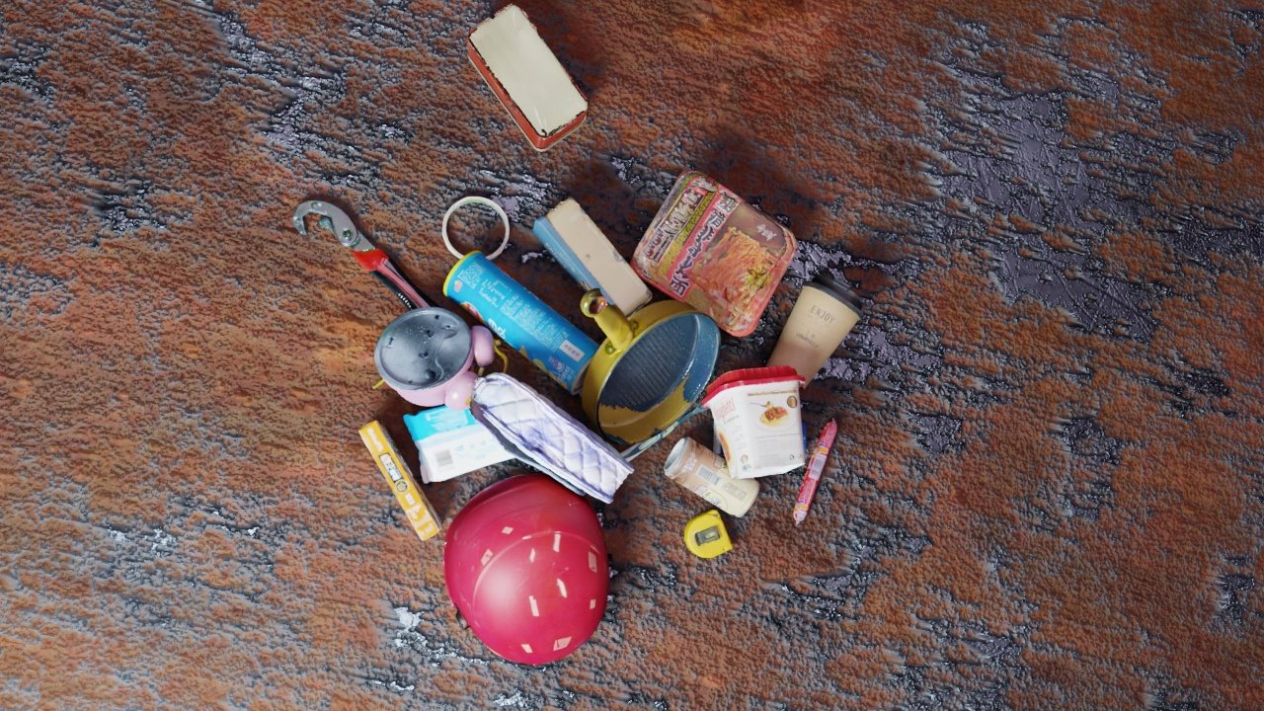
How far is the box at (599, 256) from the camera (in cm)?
115.8
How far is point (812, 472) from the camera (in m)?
1.215
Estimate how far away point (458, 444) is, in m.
1.095
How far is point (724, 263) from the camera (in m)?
1.151
